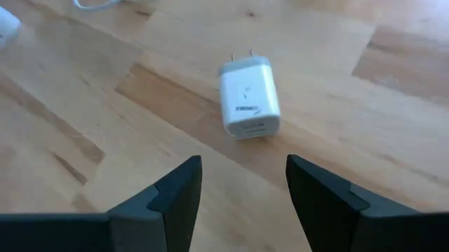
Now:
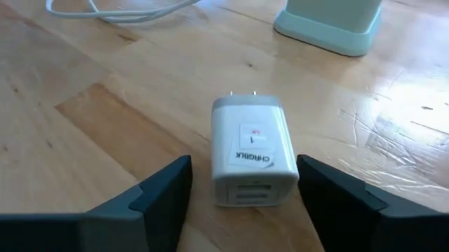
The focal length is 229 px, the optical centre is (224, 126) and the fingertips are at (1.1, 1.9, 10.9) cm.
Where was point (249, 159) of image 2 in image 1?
[245, 110]
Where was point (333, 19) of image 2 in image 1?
out of view
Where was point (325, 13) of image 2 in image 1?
out of view
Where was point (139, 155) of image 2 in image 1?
[180, 114]
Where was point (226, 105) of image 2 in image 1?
[226, 72]
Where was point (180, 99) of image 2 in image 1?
[199, 64]
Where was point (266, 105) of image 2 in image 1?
[256, 66]
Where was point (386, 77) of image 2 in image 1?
out of view
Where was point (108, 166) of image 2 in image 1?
[163, 125]
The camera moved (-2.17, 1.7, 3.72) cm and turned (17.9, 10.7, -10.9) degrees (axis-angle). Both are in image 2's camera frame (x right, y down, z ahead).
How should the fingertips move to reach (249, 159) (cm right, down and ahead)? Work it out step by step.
In image 1: (245, 110)
Lens distortion: small
With the camera's turn undone = (245, 110) rotated by (-17.9, -10.7, 10.9) degrees = (198, 183)
Disparity in x = 198 − 249 = -51 px
Pixels from centre = 198 − 224 = -26 px
Depth = (focal length × move right − pixels from centre × move ahead) ÷ disparity = (229 × (-2.17) − (-26) × 3.72) ÷ (-51) = (-496.93 − (-96.72)) ÷ (-51) = -400.21 ÷ (-51) = 7.8 cm
Right of the camera = (x − centre x) × depth ÷ focal length = (249 − 224) × 7.8 ÷ 229 = 0.9 cm
Down from the camera = (y − centre y) × depth ÷ focal length = (159 − 126) × 7.8 ÷ 229 = 1.1 cm
From the fingertips = (right, down, depth) − fingertips = (0.9, 1.1, 7.8) − (1.1, 1.9, 10.9) = (-0.2, -0.8, -3.1) cm
Would the fingertips close on that exact spot? maybe
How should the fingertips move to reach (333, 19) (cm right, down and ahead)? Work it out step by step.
In image 1: out of view, so can't triangulate
Estimated depth ≈ 17.0 cm
Right of the camera = (x − centre x) × depth ÷ focal length = (333 − 224) × 17.0 ÷ 229 = 8.1 cm
Down from the camera = (y − centre y) × depth ÷ focal length = (19 − 126) × 17.0 ÷ 229 = -7.9 cm
From the fingertips = (right, down, depth) − fingertips = (8.1, -7.9, 17.0) − (1.1, 1.9, 10.9) = (7.0, -9.8, 6.1) cm
Would the fingertips close on that exact spot? no
